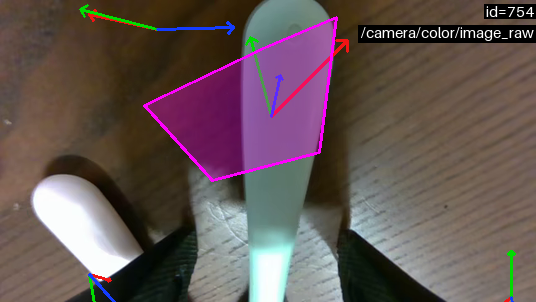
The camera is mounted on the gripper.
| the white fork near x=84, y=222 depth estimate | 8.7 centimetres |
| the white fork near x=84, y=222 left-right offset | Left: 5.8 centimetres |
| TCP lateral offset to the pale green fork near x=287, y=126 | Right: 0.6 centimetres |
